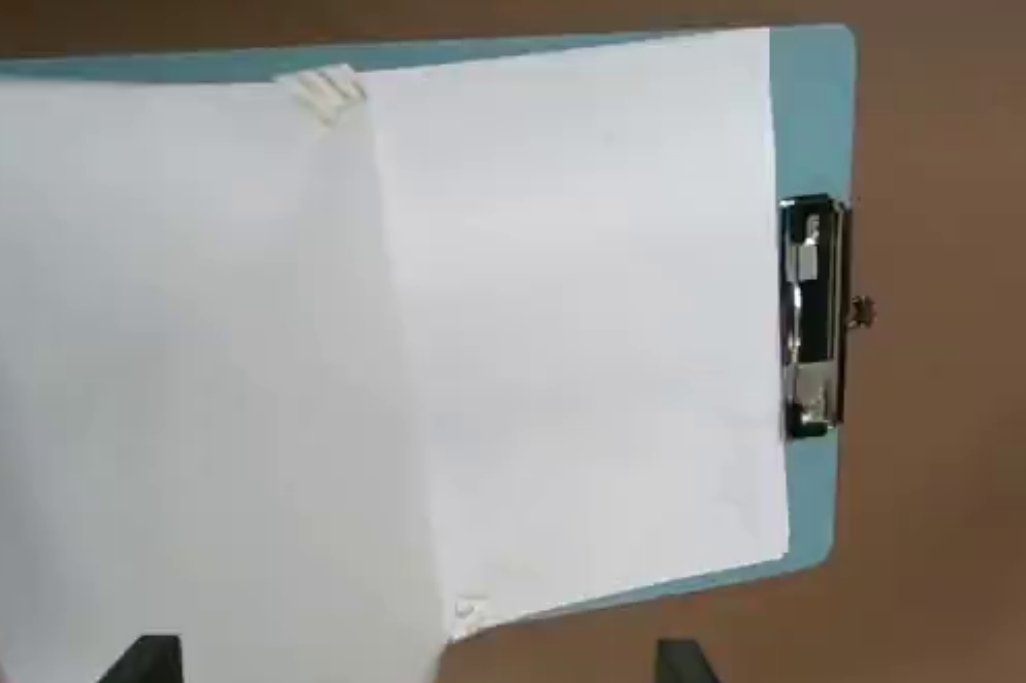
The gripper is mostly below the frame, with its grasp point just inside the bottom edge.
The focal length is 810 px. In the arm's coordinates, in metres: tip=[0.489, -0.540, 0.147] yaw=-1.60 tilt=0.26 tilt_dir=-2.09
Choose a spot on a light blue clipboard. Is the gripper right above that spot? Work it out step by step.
Light blue clipboard: at (809, 56)
Going straight down, the gripper lands at: (363, 448)
Offset right in the image ≈ 0.173 m
Offset up in the image ≈ 0.135 m
Image right, in the arm's axes = (cos(yaw), sin(yaw)) = (cos(-1.60), sin(-1.60)) = (-0.029, -1.000)
Image up, in the arm's axes = (-sin(yaw), cos(yaw)) = (1.000, -0.029)
Move = offset right * image right + offset up * image up = 0.173 * (-0.029, -1.000) + 0.135 * (1.000, -0.029) = (0.130, -0.177) m
Target = tip + move = (0.489, -0.540) + (0.130, -0.177) = (0.619, -0.717) m
Length of the move = sqrt(0.130^2 + (-0.177)^2) = 0.220 m
Lined up (within 0.02 m)? 0.220 >= 0.02, so no
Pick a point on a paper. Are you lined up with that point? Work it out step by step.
Paper: at (580, 197)
Going straight down, the gripper lands at: (363, 448)
Offset right in the image ≈ 0.084 m
Offset up in the image ≈ 0.083 m
Image right, in the arm's axes = (cos(yaw), sin(yaw)) = (cos(-1.60), sin(-1.60)) = (-0.029, -1.000)
Image up, in the arm's axes = (-sin(yaw), cos(yaw)) = (1.000, -0.029)
Move = offset right * image right + offset up * image up = 0.084 * (-0.029, -1.000) + 0.083 * (1.000, -0.029) = (0.081, -0.086) m
Target = tip + move = (0.489, -0.540) + (0.081, -0.086) = (0.570, -0.626) m
Length of the move = sqrt(0.081^2 + (-0.086)^2) = 0.118 m
Lined up (within 0.02 m)? 0.118 >= 0.02, so no
